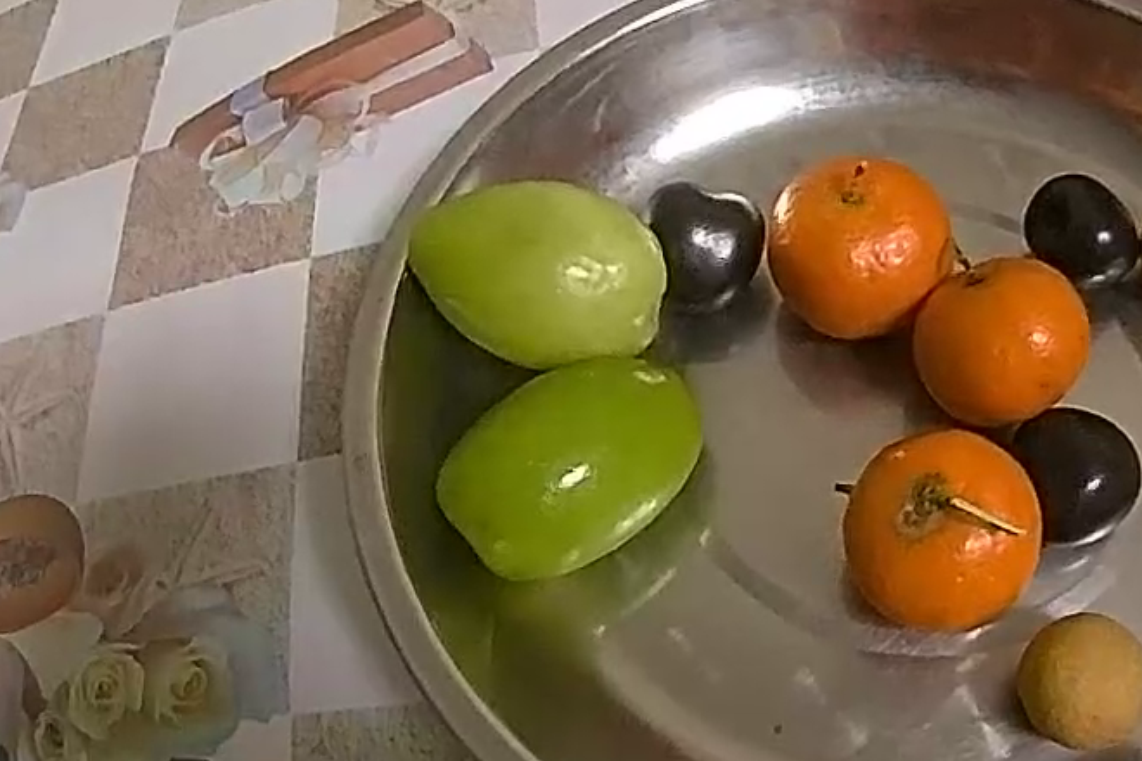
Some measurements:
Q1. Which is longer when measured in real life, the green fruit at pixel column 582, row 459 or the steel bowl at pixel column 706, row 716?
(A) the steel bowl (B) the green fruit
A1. (A)

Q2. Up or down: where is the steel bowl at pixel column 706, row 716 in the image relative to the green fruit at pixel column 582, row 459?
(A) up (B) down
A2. (B)

